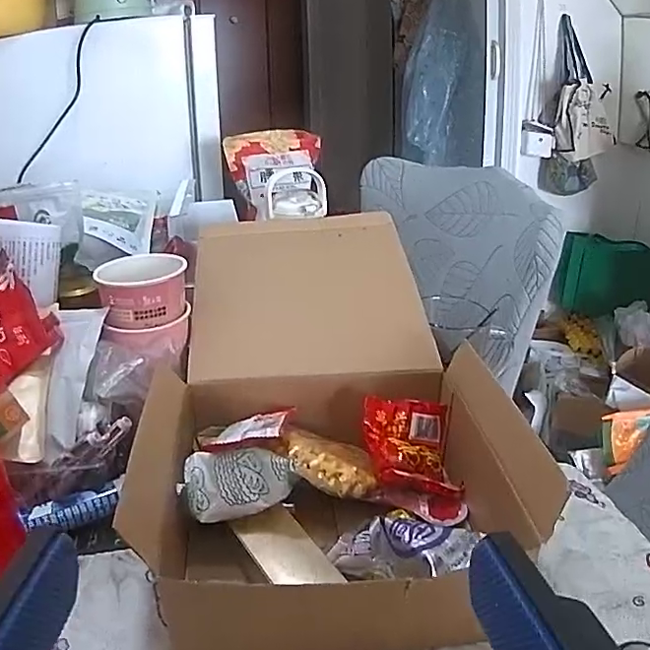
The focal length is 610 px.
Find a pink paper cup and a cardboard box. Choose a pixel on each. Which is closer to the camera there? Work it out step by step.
Pink paper cup: pixel (141, 289), depth ≈ 51.0 cm
Cardboard box: pixel (310, 320), depth ≈ 57.6 cm
Compare the depths: 51.0 < 57.6
Answer: pink paper cup
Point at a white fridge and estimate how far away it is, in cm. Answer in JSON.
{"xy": [135, 106], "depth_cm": 98.5}
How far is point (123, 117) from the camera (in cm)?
98.6
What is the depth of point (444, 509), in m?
0.465
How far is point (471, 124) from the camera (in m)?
1.943
